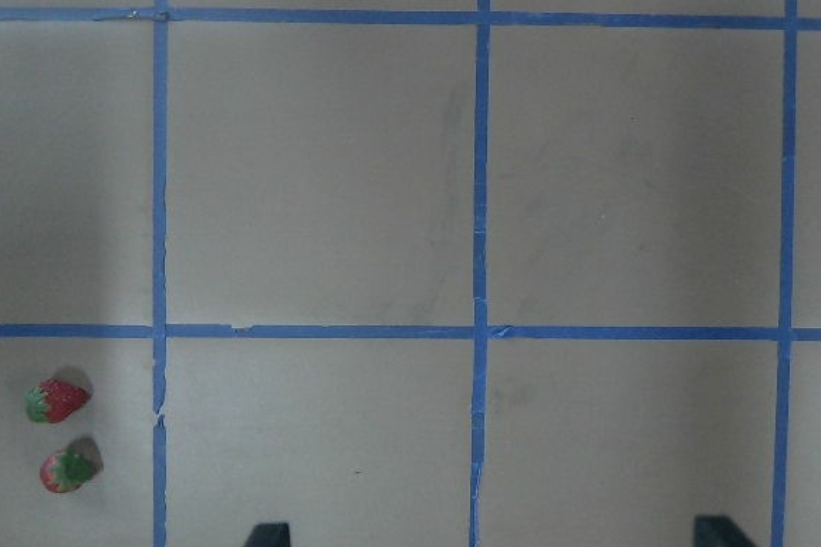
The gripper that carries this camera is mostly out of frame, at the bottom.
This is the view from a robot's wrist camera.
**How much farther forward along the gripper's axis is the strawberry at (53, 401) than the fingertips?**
31.0 cm

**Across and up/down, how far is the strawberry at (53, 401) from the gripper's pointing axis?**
Left 29.5 cm / down 5.1 cm

